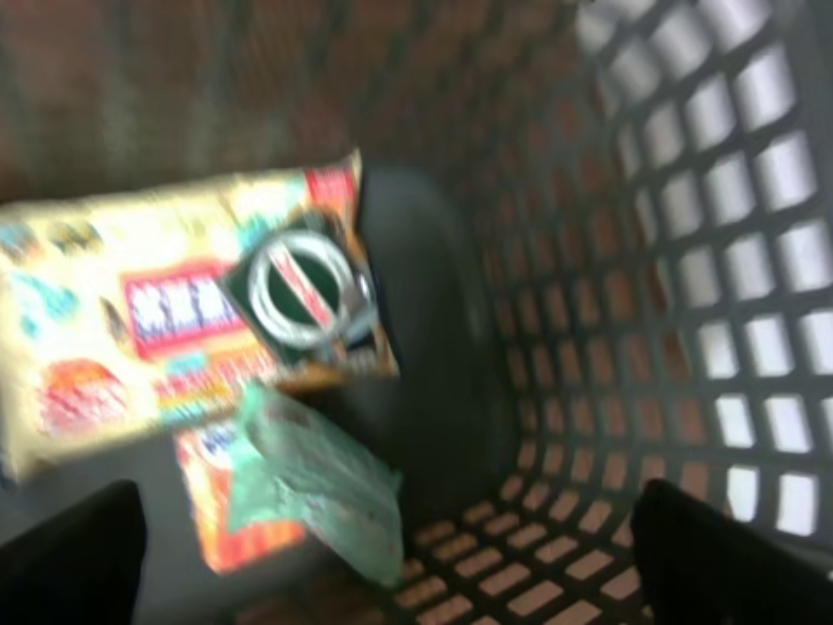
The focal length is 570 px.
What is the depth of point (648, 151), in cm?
27.0
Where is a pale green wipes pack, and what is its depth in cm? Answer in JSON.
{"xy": [313, 480], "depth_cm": 29.5}
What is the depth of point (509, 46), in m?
0.25
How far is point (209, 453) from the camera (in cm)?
29.9
